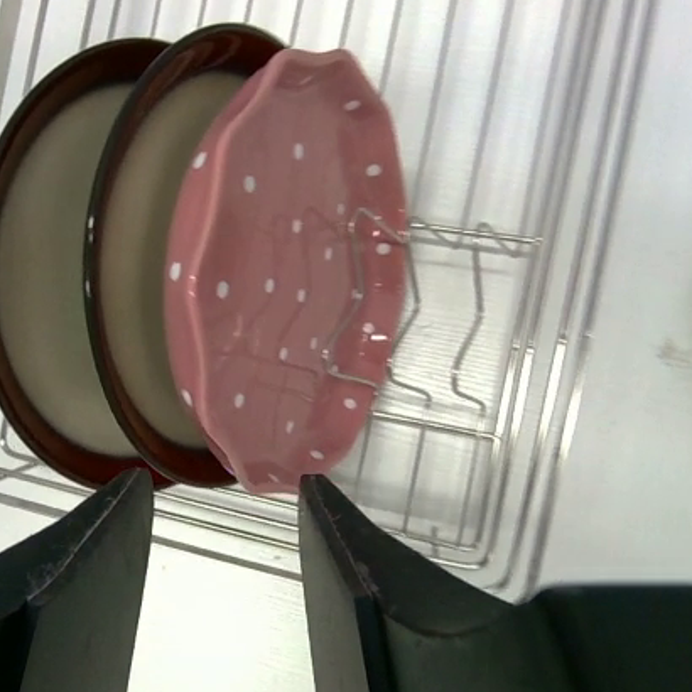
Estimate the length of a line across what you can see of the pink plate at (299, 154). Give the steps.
True size: about 18.0 cm
Opposite edges: (286, 51), (286, 490)
Size in the image = 490 - 51 = 439 px
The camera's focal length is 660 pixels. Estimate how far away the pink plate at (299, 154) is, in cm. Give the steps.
Distance = focal length * true size / size in the image = 660 * 18.0 / 439 = 27.1 cm
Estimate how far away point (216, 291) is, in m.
0.248
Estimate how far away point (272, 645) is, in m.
0.405
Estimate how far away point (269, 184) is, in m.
0.266
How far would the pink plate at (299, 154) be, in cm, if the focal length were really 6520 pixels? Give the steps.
Distance = focal length * true size / size in the image = 6520 * 18.0 / 439 = 267.3 cm
